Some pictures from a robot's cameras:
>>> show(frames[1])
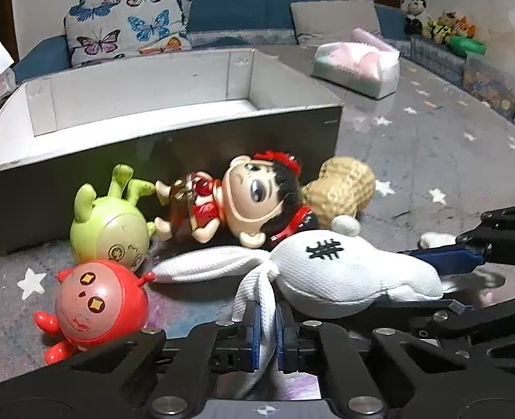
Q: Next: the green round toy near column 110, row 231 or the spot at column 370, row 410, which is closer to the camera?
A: The spot at column 370, row 410.
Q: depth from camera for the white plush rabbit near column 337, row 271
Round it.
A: 16 centimeters.
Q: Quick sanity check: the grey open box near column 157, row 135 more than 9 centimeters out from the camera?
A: Yes.
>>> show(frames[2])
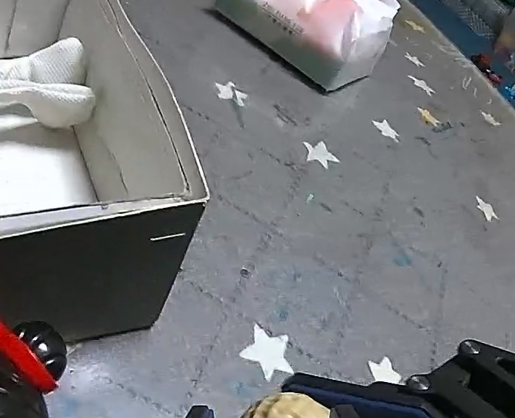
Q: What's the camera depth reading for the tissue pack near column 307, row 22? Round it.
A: 38 centimeters.
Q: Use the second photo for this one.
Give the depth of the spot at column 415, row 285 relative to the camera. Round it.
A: 30 centimeters.
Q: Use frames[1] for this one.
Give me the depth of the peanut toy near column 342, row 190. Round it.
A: 22 centimeters.
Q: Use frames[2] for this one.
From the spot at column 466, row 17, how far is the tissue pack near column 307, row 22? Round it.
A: 192 centimeters.
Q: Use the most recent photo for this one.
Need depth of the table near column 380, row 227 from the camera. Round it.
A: 32 centimeters.
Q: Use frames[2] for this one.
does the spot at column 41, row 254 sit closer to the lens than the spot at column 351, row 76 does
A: Yes.
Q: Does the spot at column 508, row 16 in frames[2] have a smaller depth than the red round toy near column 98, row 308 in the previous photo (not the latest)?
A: No.
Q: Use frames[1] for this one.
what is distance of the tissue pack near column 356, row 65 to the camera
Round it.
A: 46 centimeters.
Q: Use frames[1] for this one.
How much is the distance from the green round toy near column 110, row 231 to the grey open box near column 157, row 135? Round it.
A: 7 centimeters.
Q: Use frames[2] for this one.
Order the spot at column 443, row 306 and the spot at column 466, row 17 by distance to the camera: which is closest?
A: The spot at column 443, row 306.
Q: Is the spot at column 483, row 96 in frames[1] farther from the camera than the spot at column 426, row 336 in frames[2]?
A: Yes.
